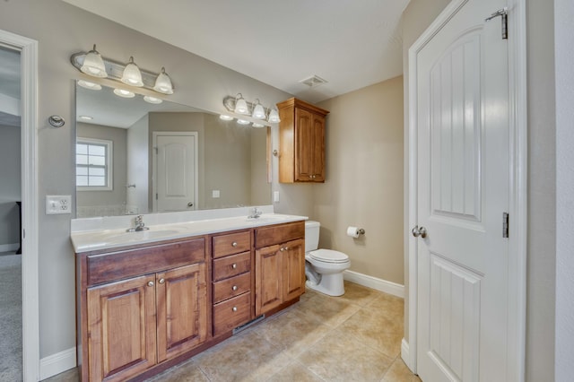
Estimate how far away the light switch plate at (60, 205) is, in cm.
148.8
